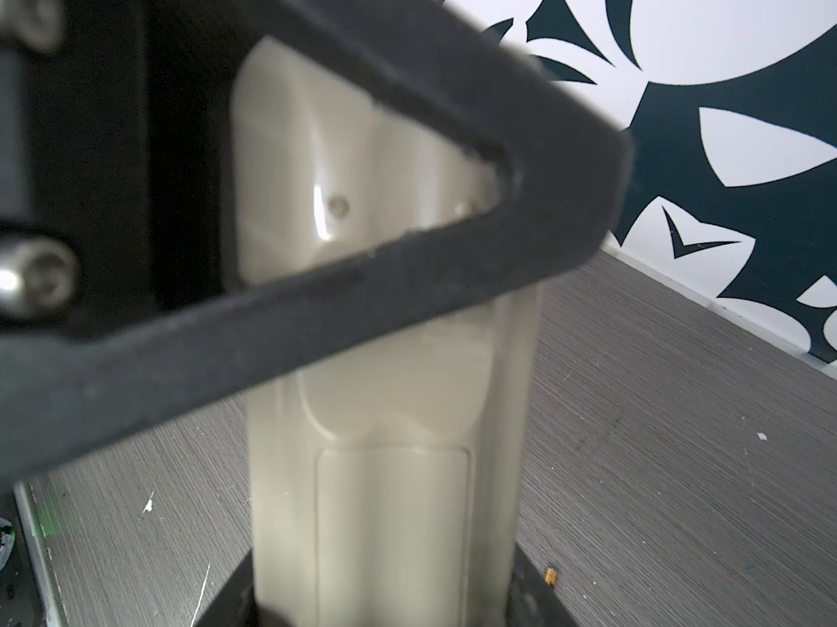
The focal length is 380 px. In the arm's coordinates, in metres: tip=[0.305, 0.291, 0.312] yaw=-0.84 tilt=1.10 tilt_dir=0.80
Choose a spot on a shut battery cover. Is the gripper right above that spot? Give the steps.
Shut battery cover: at (391, 516)
Going straight down, the gripper lands at: (378, 548)
Gap right in the picture ≈ 0.007 m
Gap up in the picture ≈ -0.001 m
Picture right, in the arm's axes = (cos(yaw), sin(yaw)) = (cos(-0.84), sin(-0.84)) = (0.667, -0.745)
Picture up, in the arm's axes = (-sin(yaw), cos(yaw)) = (0.745, 0.667)
Move = gap right * picture right + gap up * picture up = 0.007 * (0.667, -0.745) + (-0.001) * (0.745, 0.667) = (0.004, -0.006) m
Goal = tip + move = (0.305, 0.291) + (0.004, -0.006) = (0.309, 0.285) m
Distance to move = sqrt(0.004^2 + (-0.006)^2) = 0.007 m
Lined up (within 0.02 m)? 0.007 < 0.02, so yes
